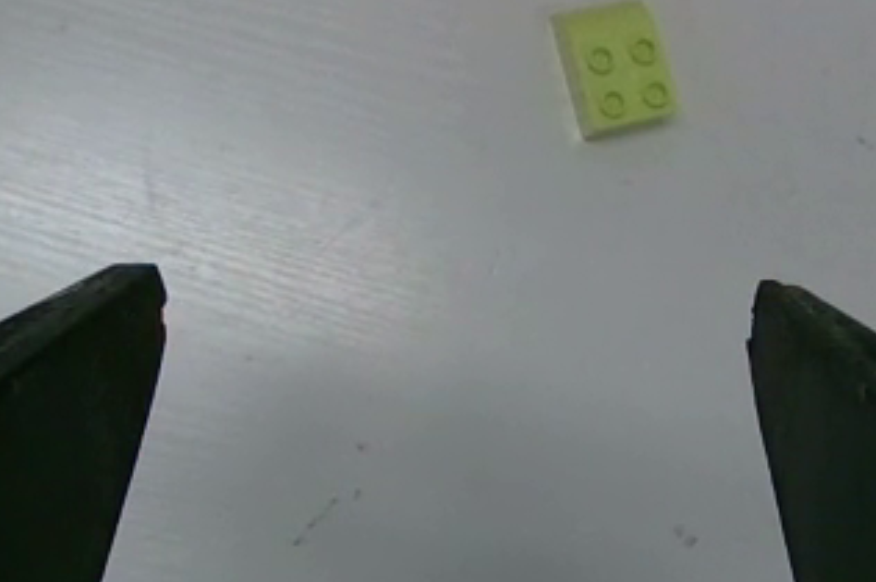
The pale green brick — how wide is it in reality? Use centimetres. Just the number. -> 3.5
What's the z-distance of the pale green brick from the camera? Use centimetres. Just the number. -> 38.2
